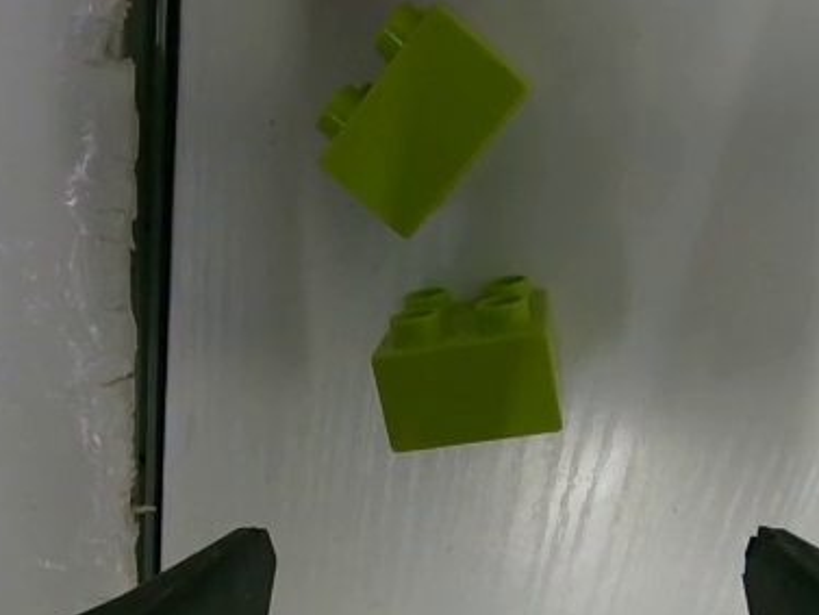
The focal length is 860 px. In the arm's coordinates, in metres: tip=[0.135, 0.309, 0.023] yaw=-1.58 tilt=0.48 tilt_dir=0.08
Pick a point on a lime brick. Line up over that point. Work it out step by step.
Lime brick: at (465, 370)
Spot straight below the gripper: (516, 450)
Gap right in the picture ≈ -0.007 m
Gap up in the picture ≈ 0.028 m
Picture right, in the arm's axes = (cos(yaw), sin(yaw)) = (cos(-1.58), sin(-1.58)) = (-0.009, -1.000)
Picture up, in the arm's axes = (-sin(yaw), cos(yaw)) = (1.000, -0.009)
Move = gap right × picture right + gap up × picture up = -0.007 × (-0.009, -1.000) + 0.028 × (1.000, -0.009) = (0.028, 0.007) m
New position = tip + move = (0.135, 0.309) + (0.028, 0.007) = (0.163, 0.316) m
Length of the move = √(0.028² + 0.007²) = 0.029 m
Already lined up (within 0.02 m)? 0.029 ≥ 0.02, so no
